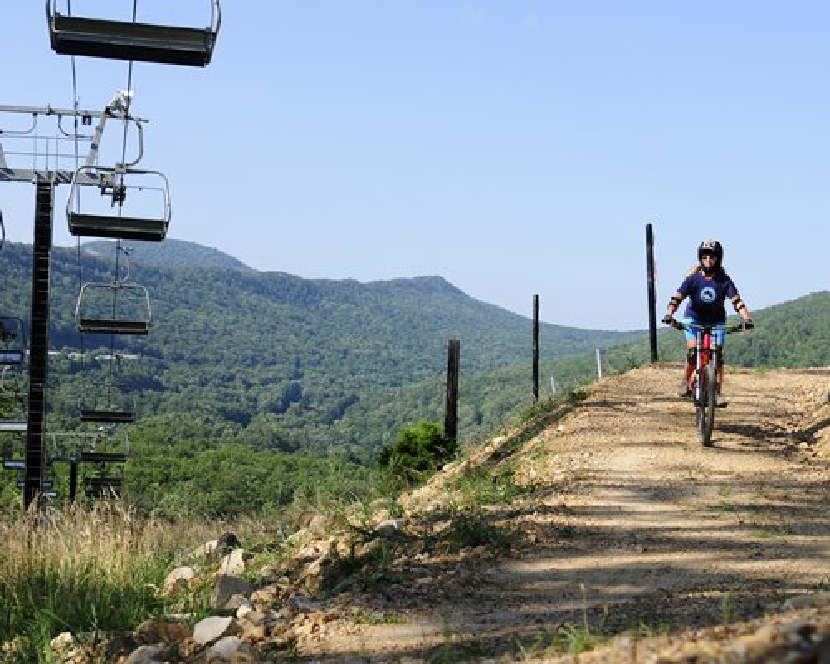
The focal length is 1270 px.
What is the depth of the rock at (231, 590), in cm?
824.2
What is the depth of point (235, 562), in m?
10.223
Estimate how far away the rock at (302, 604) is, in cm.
755.1
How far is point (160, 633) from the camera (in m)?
7.176
